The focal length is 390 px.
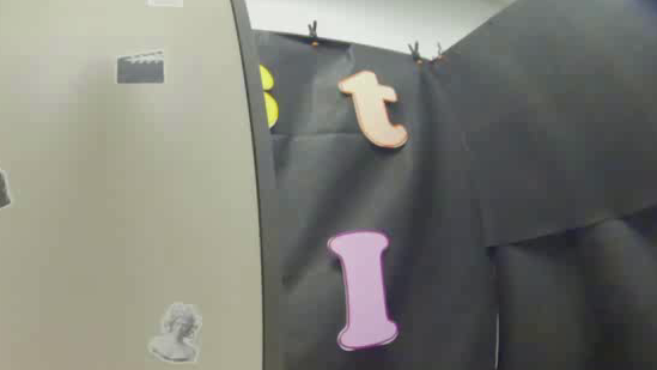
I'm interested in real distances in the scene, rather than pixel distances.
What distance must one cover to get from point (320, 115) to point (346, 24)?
367 mm

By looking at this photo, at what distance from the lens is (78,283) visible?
0.24 metres

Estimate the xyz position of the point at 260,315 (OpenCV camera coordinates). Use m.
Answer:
(-0.049, 0.112, 0.283)

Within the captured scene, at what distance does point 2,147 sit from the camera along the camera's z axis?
0.25 meters

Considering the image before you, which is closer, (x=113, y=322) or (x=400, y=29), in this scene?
(x=113, y=322)

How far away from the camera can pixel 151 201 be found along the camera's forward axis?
280mm

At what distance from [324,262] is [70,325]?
2.174 feet

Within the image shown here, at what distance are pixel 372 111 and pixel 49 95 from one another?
2.624 feet

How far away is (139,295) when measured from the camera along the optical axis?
0.829 feet

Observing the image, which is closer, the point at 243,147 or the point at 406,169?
the point at 243,147

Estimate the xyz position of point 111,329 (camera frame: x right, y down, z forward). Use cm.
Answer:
(-15.3, 11.8, 23.5)

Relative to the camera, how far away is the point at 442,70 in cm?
109.0

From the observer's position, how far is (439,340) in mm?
907

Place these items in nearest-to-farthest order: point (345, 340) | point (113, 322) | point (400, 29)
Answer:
point (113, 322) < point (345, 340) < point (400, 29)

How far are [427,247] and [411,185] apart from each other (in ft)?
0.56

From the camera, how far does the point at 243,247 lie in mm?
296

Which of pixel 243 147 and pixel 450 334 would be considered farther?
pixel 450 334

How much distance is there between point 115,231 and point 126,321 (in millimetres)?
79

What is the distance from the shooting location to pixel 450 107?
1075 mm

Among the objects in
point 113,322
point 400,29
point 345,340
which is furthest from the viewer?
point 400,29

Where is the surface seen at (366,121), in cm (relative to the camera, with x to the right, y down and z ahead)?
(10.4, -17.7, 97.6)

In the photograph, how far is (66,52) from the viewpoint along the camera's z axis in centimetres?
30.3

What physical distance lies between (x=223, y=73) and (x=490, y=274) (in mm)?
908
